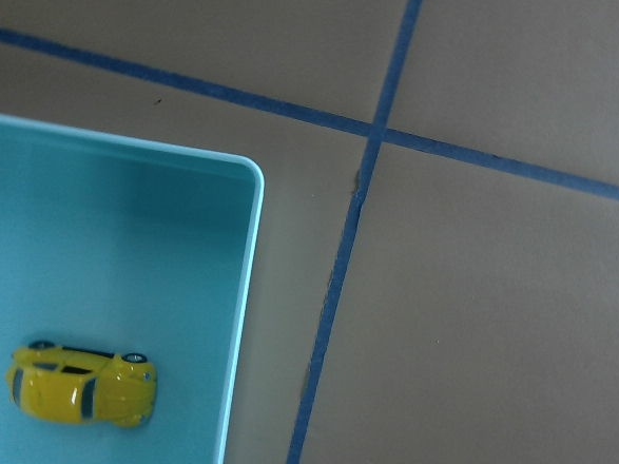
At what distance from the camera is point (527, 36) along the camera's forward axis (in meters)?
0.352

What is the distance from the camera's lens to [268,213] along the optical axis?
36.2 centimetres

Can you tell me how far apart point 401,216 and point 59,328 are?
0.884 feet

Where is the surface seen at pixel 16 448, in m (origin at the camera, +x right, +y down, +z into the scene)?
(-0.228, 0.169, 0.374)

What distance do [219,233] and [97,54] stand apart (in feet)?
0.519

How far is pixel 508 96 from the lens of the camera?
356mm

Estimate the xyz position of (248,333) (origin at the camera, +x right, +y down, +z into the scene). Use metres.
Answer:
(-0.046, 0.077, 0.369)

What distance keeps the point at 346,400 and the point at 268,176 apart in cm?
18.0

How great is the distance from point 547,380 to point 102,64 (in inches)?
16.04

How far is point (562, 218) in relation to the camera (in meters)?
0.362

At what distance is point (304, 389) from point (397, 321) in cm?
8.8

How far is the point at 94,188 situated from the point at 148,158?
0.046 m

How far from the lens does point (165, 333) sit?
364mm

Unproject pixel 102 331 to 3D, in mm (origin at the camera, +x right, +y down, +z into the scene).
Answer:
(-155, 75, 364)

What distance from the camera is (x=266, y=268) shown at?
1.200 feet

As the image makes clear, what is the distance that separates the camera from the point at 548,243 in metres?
0.364

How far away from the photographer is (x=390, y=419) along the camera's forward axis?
375 mm

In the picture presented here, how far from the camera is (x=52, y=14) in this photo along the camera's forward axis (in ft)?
1.158
